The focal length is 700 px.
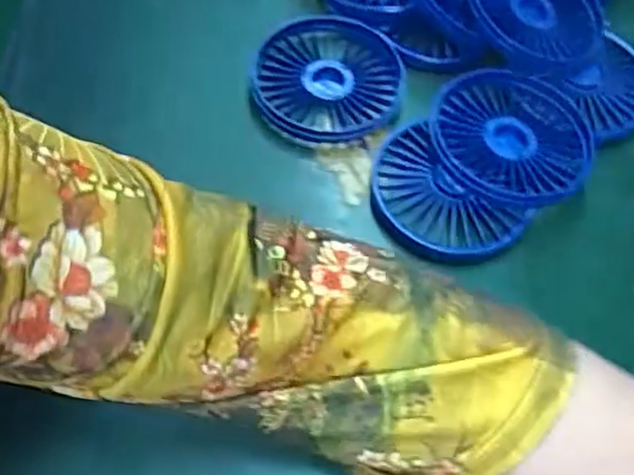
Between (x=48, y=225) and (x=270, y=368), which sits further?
(x=270, y=368)

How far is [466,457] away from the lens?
267 mm

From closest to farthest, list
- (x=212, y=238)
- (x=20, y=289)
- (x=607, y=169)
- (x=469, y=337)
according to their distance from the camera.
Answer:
1. (x=20, y=289)
2. (x=212, y=238)
3. (x=469, y=337)
4. (x=607, y=169)

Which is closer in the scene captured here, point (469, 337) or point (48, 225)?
point (48, 225)

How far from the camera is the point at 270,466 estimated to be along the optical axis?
304mm

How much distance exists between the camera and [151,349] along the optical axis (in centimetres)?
22.8

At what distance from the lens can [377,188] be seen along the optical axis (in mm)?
373

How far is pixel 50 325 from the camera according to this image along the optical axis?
0.712ft

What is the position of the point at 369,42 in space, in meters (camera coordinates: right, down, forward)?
(0.032, -0.115, 0.416)

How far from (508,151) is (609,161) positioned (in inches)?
2.55

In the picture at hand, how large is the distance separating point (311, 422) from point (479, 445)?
65mm

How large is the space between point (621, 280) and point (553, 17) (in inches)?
6.55

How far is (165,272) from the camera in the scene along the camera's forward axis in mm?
227

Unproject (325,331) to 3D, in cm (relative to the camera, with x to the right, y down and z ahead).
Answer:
(0.4, 3.4, 25.2)

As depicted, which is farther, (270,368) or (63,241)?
(270,368)

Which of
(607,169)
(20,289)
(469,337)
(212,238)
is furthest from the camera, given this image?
(607,169)

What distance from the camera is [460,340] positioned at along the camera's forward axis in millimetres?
264

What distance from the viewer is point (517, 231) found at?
36.5cm

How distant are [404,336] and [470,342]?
2.7 centimetres

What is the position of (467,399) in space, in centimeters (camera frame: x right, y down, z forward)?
(5.7, 6.2, 26.3)

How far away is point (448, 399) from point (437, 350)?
0.064 ft

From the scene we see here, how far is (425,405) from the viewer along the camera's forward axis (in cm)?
26.4

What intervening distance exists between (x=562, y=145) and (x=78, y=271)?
0.906 feet
